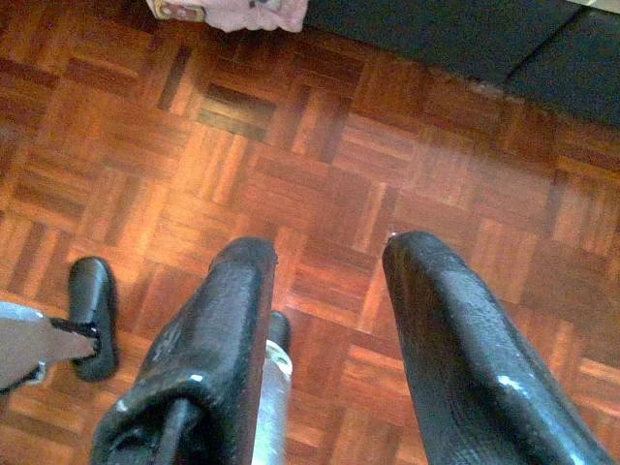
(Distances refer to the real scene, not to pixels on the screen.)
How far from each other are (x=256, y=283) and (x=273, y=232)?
62.1 cm

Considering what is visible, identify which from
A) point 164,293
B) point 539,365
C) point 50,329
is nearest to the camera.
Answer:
point 539,365

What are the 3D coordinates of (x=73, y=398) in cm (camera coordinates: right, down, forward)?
(-39.1, 28.4, 64.9)

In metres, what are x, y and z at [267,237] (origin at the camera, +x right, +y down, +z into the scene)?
(-0.069, 0.016, 0.688)

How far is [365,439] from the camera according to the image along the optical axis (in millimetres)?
664

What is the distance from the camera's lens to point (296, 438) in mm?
663

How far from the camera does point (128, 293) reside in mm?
668

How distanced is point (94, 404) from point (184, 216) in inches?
13.69

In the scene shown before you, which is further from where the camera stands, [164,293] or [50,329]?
[164,293]

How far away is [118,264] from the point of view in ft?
2.20

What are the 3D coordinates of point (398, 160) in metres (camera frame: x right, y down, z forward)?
(0.168, -0.126, 0.709)

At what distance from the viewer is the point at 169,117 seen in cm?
69.7

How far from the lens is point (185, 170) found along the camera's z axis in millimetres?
691

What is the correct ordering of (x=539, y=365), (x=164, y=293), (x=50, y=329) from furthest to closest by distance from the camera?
(x=164, y=293)
(x=50, y=329)
(x=539, y=365)

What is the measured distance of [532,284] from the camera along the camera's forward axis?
0.70 metres

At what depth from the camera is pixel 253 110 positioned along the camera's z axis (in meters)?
0.70

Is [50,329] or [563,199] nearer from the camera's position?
[50,329]

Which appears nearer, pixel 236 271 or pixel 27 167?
pixel 236 271

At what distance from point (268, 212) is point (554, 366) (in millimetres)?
582

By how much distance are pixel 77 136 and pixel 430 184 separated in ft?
2.10

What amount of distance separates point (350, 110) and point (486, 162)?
10.68 inches

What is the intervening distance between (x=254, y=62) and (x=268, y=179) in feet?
0.73

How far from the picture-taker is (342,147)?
2.321ft
